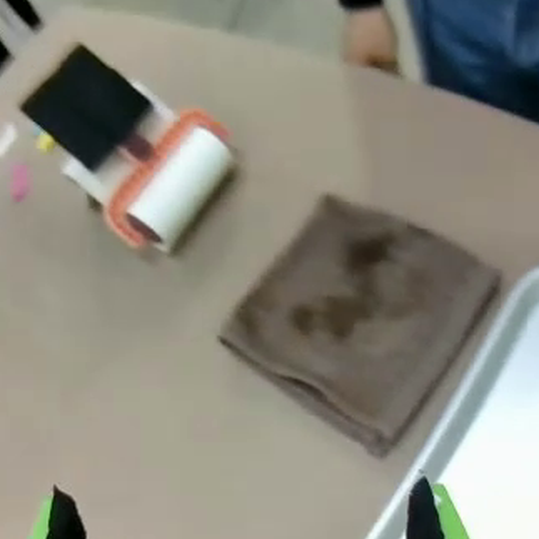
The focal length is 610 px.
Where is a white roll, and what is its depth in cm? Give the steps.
Position in the image: (192, 174)
Opposite edges: (160, 170), (203, 204)
Size in the image = sqrt((203 - 160)^2 + (204 - 170)^2) = 55 px
Actual size: about 4.9 cm
Depth = focal length * actual size / size in the image = 610 * 4.9 / 55 = 54.3 cm
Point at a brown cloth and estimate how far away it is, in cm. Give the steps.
Position in the image: (359, 317)
Opposite edges: (299, 401), (418, 227)
Size in the image = sqrt((418 - 299)^2 + (401 - 227)^2) = 211 px
Actual size: about 16.6 cm
Depth = focal length * actual size / size in the image = 610 * 16.6 / 211 = 48.0 cm
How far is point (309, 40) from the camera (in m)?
1.788
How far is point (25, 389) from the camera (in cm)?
56.4
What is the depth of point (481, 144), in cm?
48.3
